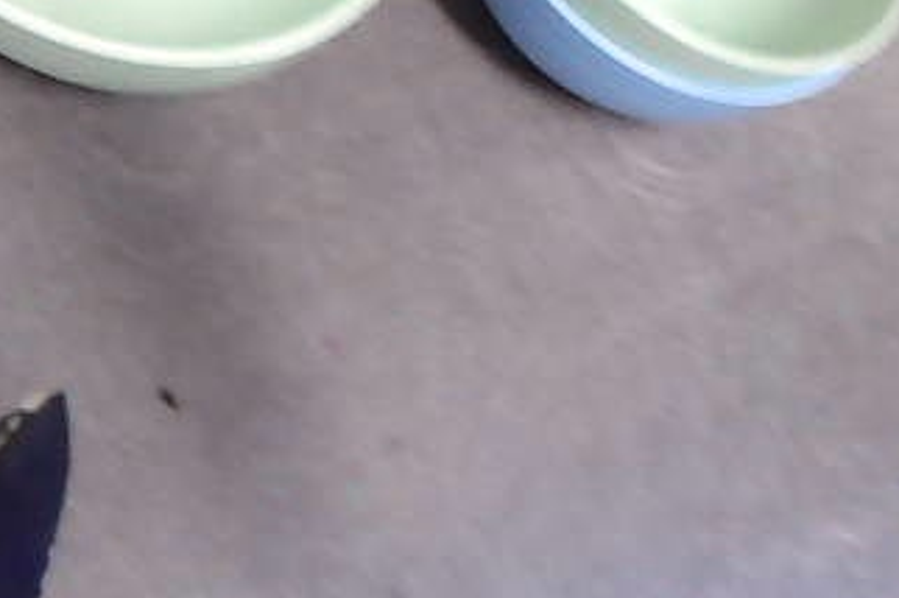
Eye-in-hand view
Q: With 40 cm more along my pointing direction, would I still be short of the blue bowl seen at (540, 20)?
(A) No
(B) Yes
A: (A) No
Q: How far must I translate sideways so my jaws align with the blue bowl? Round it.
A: Right: 1 cm.
